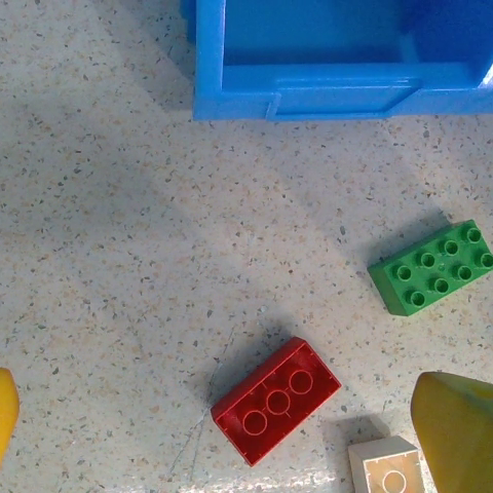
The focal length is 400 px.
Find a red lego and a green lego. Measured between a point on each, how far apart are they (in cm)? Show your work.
Red lego: pixel (259, 413), depth ≈ 21.0 cm
Green lego: pixel (437, 266), depth ≈ 22.5 cm
Offset in the image plane ≈ 12.8 cm
Depth offset = 22.5 − 21.0 = 1.5 cm
Distance = √(offset in the image plane² + depth offset²) = √(12.8² + 1.5²) = 12.9 cm
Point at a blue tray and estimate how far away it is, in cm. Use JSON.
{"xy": [434, 43], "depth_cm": 22.5}
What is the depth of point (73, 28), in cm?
24.1
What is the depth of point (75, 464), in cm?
21.7
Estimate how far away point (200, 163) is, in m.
0.240
